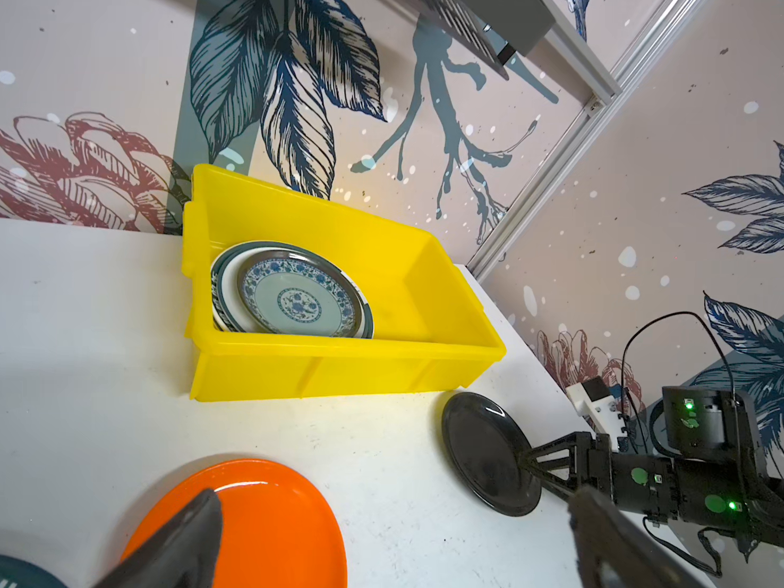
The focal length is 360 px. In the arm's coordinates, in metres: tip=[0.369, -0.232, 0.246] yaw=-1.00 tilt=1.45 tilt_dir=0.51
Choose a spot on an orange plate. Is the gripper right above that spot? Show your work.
Orange plate: pixel (281, 565)
Spot straight below the gripper: below the image
Error right in the image ≈ 0.027 m
Error up in the image ≈ 0.065 m
Image right, in the arm's axes = (cos(yaw), sin(yaw)) = (cos(-1.00), sin(-1.00)) = (0.540, -0.841)
Image up, in the arm's axes = (-sin(yaw), cos(yaw)) = (0.841, 0.540)
Move = error right × image right + error up × image up = 0.027 × (0.540, -0.841) + 0.065 × (0.841, 0.540) = (0.069, 0.012) m
Target = tip + move = (0.369, -0.232) + (0.069, 0.012) = (0.438, -0.220) m
Length of the move = √(0.069² + 0.012²) = 0.070 m
Lined up (within 0.02 m)? 0.070 ≥ 0.02, so no
